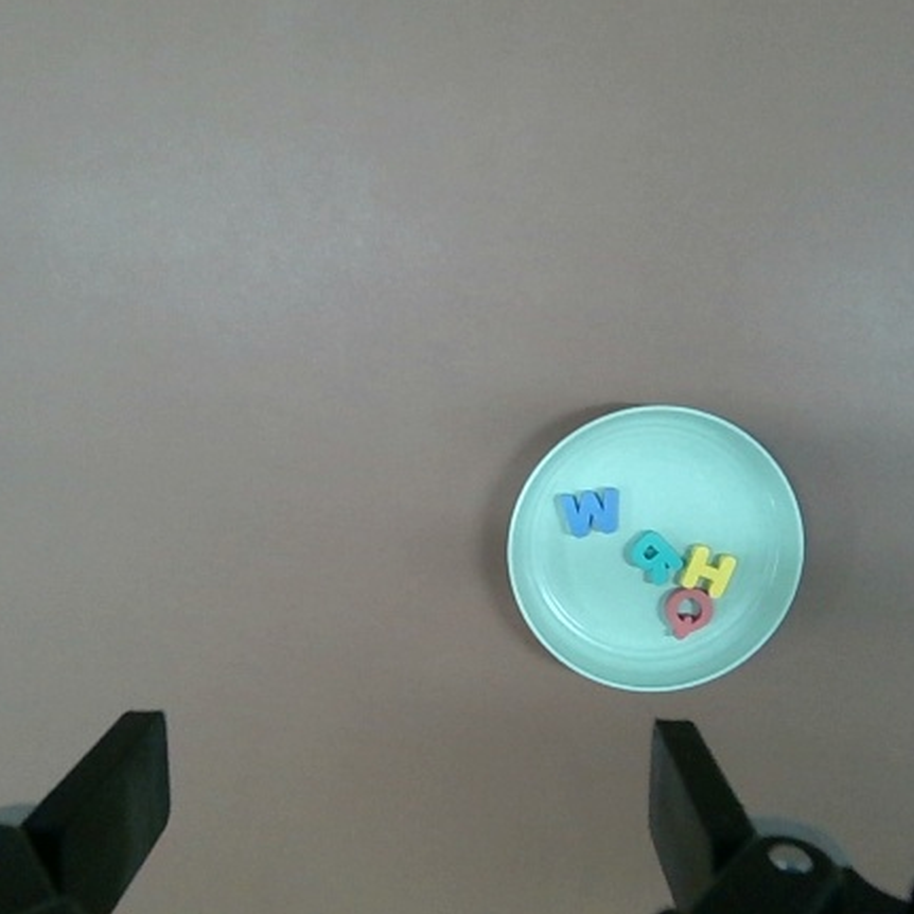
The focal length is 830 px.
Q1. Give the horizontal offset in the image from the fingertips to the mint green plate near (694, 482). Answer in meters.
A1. Right 0.171 m

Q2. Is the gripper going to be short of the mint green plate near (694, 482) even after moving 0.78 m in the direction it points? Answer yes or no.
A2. No

